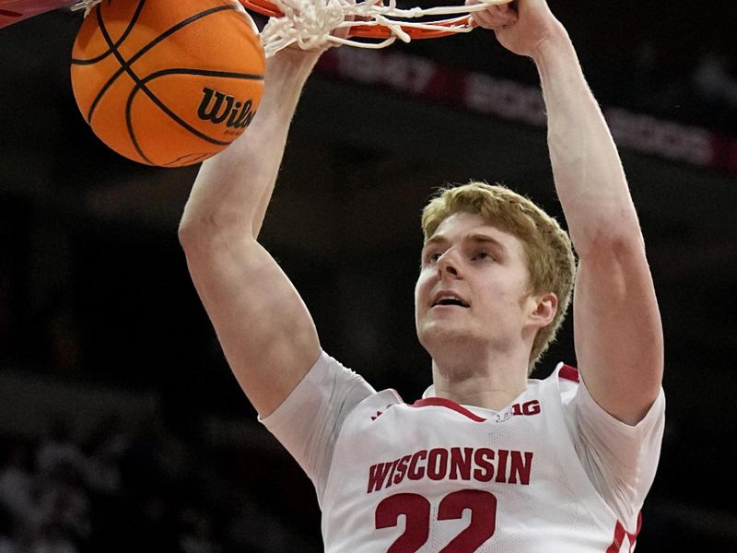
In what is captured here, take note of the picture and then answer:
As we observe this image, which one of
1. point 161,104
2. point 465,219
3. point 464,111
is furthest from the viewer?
point 464,111

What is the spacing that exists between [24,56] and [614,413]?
32.5ft

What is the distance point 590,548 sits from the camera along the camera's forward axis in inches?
194

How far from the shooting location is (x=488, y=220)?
19.2ft

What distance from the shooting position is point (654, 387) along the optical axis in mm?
4867

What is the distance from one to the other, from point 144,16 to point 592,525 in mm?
1488

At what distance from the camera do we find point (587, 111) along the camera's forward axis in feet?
16.4

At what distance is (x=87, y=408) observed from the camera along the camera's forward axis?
47.5 ft

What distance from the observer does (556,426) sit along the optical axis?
5.19 meters

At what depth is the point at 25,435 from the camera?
13.9m

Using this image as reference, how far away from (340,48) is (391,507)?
33.9 ft

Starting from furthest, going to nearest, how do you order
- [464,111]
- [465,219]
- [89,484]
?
[464,111] → [89,484] → [465,219]

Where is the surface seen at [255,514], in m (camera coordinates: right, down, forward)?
(-0.71, 1.50, 14.29)

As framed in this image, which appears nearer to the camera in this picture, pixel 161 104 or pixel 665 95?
pixel 161 104

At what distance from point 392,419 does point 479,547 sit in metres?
0.64

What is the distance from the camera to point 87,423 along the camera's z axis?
14305mm

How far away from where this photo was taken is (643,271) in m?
4.82

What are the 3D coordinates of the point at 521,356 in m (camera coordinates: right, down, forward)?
(0.40, 0.21, 5.84)

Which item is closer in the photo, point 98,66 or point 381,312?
point 98,66

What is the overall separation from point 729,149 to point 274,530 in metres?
5.91

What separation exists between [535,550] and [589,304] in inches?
21.4

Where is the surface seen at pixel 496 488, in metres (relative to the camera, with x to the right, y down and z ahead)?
(0.28, 0.47, 5.04)

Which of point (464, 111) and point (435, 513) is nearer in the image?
point (435, 513)
